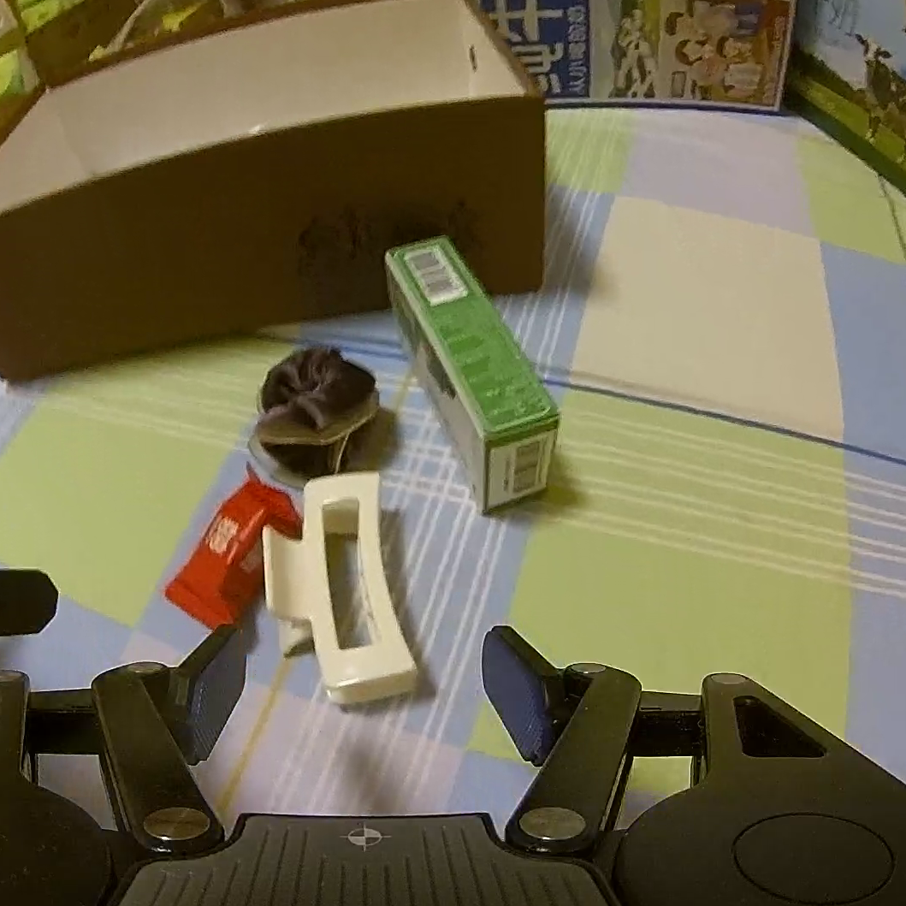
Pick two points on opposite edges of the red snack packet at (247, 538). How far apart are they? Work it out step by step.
Real span ≈ 6.3 cm
Opposite edges: (195, 617), (280, 490)
Span in the image = √((280 − 195)² + (617 − 490)²) = 153 px
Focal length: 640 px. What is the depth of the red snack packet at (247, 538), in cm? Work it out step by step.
Distance from the camera = focal length × real span ÷ span in the image = 640 × 6.3 ÷ 153 = 26.4 cm
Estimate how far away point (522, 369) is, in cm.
23.3
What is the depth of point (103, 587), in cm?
27.6
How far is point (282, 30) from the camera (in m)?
0.392
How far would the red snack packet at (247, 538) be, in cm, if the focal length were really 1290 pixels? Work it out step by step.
Distance from the camera = focal length × real span ÷ span in the image = 1290 × 6.3 ÷ 153 = 53.1 cm
